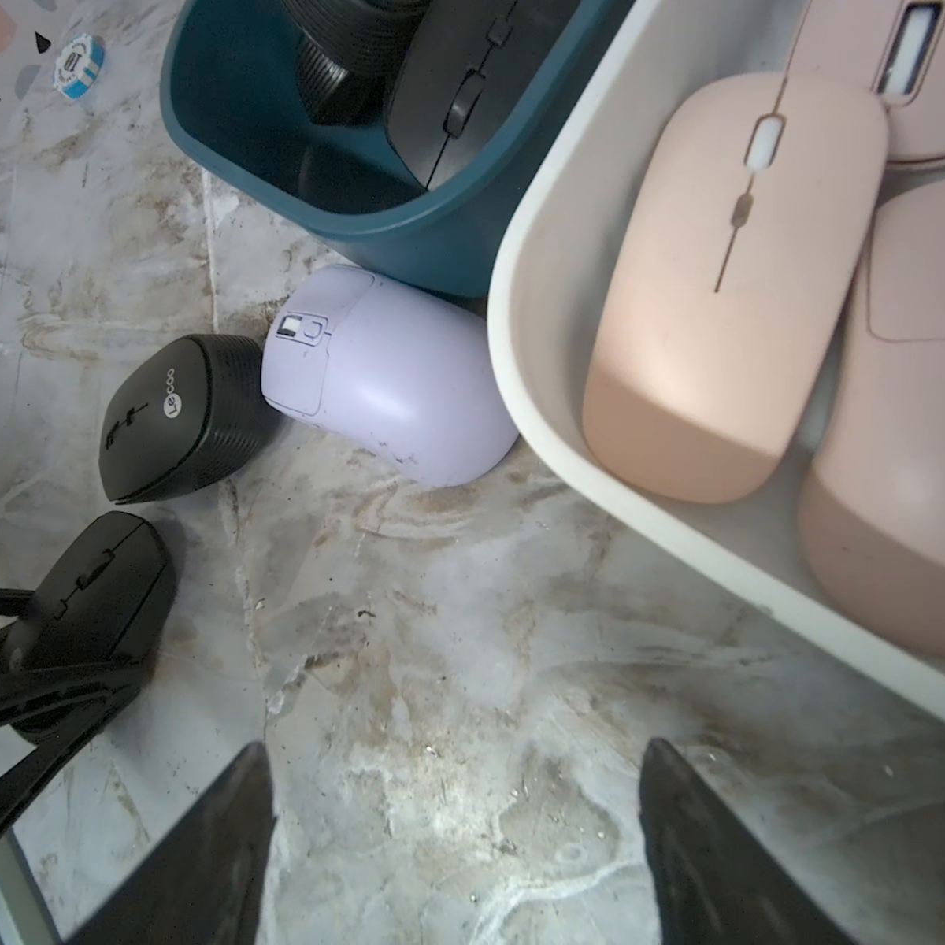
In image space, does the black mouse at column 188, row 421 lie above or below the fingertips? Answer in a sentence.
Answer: In the camera image, the black mouse at column 188, row 421 is above the fingertips.
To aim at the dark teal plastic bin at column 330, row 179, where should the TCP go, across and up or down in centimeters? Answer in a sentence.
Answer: To point right at the dark teal plastic bin, I need to shift 6 centimetres to the left and 9 centimetres up.
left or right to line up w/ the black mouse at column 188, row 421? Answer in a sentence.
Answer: For alignment with the black mouse at column 188, row 421, the direction of travel is left.
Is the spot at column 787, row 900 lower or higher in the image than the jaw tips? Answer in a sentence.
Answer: In the image, the spot at column 787, row 900 appears lower than the jaw tips.
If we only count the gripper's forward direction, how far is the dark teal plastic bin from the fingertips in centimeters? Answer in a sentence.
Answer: The axial distance from the jaws to the dark teal plastic bin is 21 centimetres.
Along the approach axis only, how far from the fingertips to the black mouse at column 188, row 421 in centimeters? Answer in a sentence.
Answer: Counting only the direction the gripper points, the black mouse at column 188, row 421 is ahead of the jaw tips by 13 centimetres.
